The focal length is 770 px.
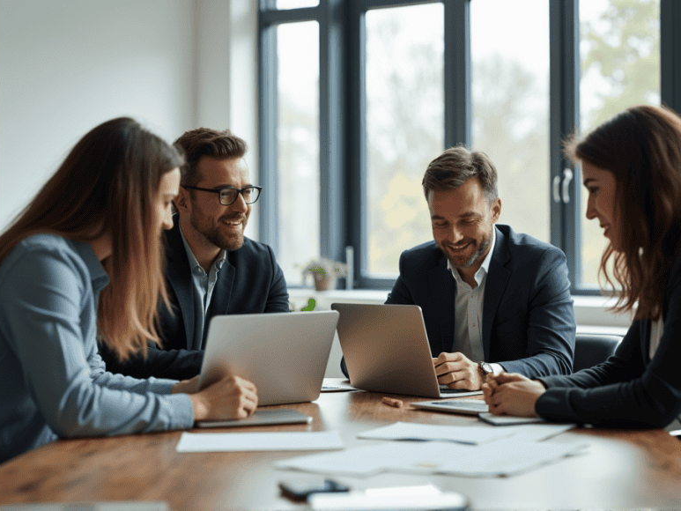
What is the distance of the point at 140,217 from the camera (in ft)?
5.46

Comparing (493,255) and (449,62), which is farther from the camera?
(449,62)

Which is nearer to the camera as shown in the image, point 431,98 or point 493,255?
point 493,255

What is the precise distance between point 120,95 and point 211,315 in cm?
232

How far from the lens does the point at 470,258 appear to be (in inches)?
102

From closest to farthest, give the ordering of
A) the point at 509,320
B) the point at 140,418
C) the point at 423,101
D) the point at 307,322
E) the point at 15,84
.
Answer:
the point at 140,418 → the point at 307,322 → the point at 509,320 → the point at 15,84 → the point at 423,101

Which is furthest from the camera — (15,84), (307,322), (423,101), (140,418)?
(423,101)

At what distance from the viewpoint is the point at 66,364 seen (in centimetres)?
146

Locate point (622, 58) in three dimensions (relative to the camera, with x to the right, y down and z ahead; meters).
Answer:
(1.47, -1.03, 3.94)

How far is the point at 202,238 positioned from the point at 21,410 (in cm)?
105

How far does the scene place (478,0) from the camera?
4.40 meters

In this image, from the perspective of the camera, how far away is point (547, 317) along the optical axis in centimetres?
238

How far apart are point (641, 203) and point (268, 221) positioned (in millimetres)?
3555

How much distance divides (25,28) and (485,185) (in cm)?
264

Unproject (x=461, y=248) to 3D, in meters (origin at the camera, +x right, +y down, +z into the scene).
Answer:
(0.41, -0.02, 2.56)

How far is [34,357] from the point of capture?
1448mm

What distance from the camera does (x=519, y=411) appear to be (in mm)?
1645

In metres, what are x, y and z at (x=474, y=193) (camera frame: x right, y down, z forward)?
(0.45, -0.21, 2.55)

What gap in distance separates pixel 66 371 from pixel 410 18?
12.2 ft

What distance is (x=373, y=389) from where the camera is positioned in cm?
210

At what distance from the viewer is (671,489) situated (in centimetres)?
109

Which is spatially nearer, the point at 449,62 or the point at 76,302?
the point at 76,302

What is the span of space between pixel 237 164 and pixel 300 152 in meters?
2.42
